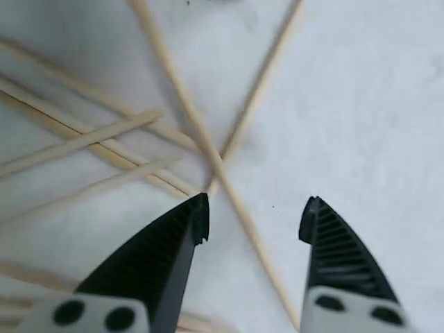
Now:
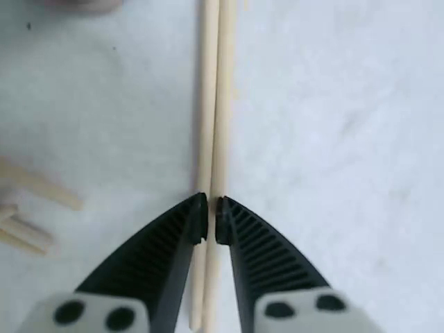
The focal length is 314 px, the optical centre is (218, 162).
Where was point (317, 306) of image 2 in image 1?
on the gripper
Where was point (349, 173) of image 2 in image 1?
out of view
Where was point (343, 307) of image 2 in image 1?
on the gripper
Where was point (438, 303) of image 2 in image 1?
out of view
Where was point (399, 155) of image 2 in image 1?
out of view
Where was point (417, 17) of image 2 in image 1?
out of view
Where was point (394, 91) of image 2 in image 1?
out of view
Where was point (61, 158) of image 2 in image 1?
[211, 110]
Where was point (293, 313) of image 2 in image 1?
on the gripper
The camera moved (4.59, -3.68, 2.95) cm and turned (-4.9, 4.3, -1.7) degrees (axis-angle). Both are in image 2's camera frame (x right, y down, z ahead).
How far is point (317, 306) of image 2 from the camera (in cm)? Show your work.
Match in image 1: it moves with the camera, so can't triangulate
Estimated depth ≈ 7.5 cm
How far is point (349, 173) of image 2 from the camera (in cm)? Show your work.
Match in image 1: out of view, so can't triangulate
Estimated depth ≈ 12.6 cm
